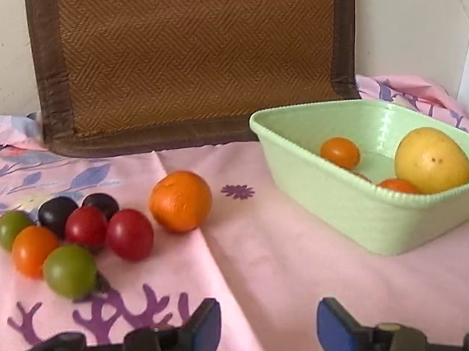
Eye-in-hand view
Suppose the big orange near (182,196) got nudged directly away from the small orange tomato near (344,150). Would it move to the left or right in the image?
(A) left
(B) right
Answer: (A)
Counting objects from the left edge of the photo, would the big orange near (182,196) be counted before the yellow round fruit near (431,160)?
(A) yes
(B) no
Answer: (A)
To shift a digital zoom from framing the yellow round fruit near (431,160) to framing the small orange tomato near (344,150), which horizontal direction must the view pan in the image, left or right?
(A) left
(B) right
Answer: (A)
